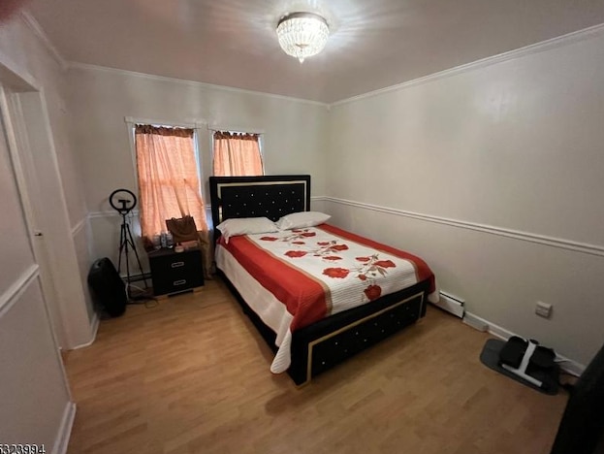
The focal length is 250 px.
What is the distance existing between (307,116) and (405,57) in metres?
1.89

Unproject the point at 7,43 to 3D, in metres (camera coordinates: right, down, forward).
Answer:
(-1.60, -1.00, 1.35)

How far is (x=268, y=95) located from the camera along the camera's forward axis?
345 centimetres

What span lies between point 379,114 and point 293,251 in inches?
83.9

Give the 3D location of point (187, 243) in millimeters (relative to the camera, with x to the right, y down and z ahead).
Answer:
(-1386, 203, 3039)

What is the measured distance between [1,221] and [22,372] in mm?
661

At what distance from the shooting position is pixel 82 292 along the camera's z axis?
6.94 feet

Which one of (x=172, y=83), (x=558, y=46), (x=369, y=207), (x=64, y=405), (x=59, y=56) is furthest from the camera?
(x=369, y=207)

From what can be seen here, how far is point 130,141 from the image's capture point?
278cm

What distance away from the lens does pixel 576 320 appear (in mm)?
1907

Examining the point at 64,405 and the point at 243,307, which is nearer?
the point at 64,405

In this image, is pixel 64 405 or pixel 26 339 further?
pixel 64 405

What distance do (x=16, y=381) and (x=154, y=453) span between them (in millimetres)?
755

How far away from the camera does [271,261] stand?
2.30m

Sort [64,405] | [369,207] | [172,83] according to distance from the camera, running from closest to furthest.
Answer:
[64,405] < [172,83] < [369,207]

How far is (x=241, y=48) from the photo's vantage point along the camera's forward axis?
207cm

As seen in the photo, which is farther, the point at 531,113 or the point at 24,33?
the point at 531,113

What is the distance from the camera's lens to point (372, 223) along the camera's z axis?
3555 millimetres

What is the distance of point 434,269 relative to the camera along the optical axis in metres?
2.82

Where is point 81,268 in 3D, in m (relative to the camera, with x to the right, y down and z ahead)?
(-1.96, 0.36, 2.24)

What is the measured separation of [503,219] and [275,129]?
2.93m

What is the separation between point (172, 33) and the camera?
6.02 feet

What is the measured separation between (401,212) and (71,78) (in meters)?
3.77
